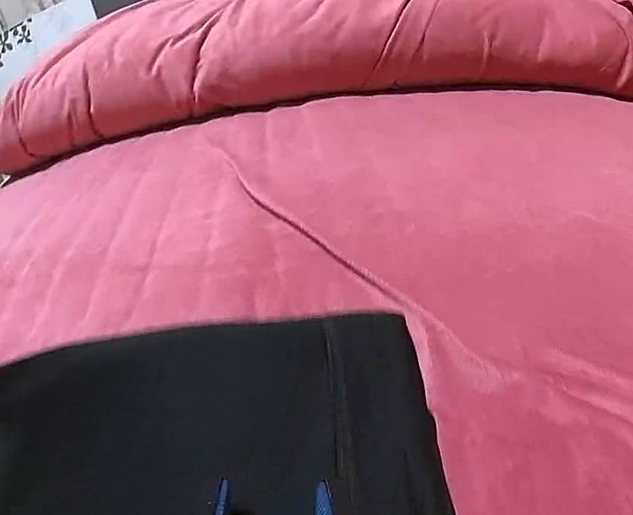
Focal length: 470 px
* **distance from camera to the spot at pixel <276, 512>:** 5.3 inches.
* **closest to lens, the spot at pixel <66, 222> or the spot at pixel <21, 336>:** The spot at pixel <21, 336>.
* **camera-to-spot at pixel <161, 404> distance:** 6.9 inches.
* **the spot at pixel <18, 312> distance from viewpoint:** 13.6 inches.
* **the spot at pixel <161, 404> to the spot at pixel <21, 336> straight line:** 8.6 inches.
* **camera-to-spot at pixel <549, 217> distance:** 13.2 inches.
